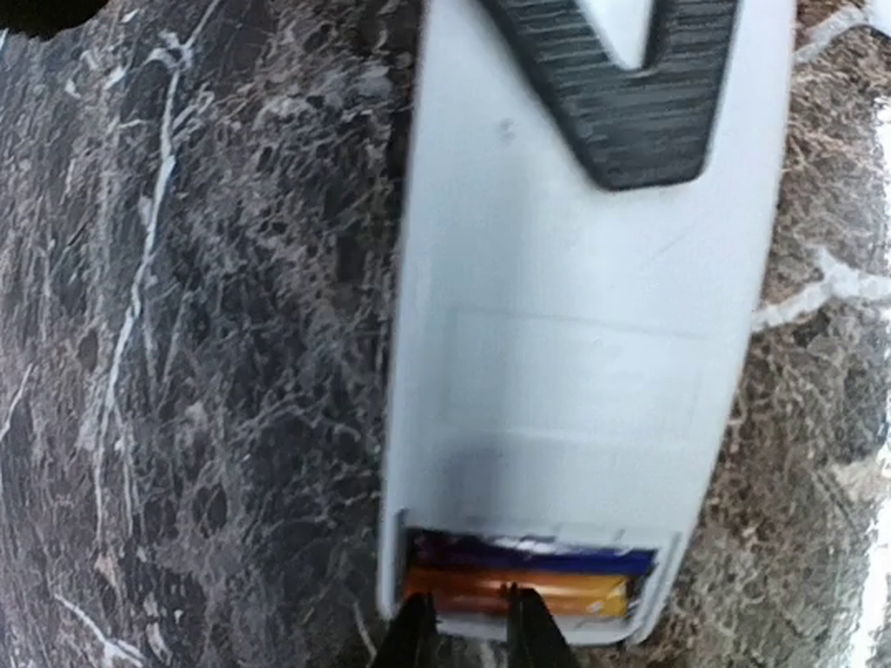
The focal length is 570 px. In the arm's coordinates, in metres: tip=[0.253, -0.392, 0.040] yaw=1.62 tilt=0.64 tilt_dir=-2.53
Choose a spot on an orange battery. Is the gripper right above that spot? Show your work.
Orange battery: pixel (461, 590)
Where the gripper would land: (476, 610)
Gap right in the image: about -0.003 m
Gap up in the image: about 0.004 m
Image right, in the arm's axes = (cos(yaw), sin(yaw)) = (cos(1.62), sin(1.62)) = (-0.049, 0.999)
Image up, in the arm's axes = (-sin(yaw), cos(yaw)) = (-0.999, -0.049)
Move = gap right * image right + gap up * image up = -0.003 * (-0.049, 0.999) + 0.004 * (-0.999, -0.049) = (-0.004, -0.003) m
New position = tip + move = (0.253, -0.392) + (-0.004, -0.003) = (0.249, -0.395) m
Distance to move = sqrt((-0.004)^2 + (-0.003)^2) = 0.005 m
Lined up (within 0.02 m)? 0.005 < 0.02, so yes
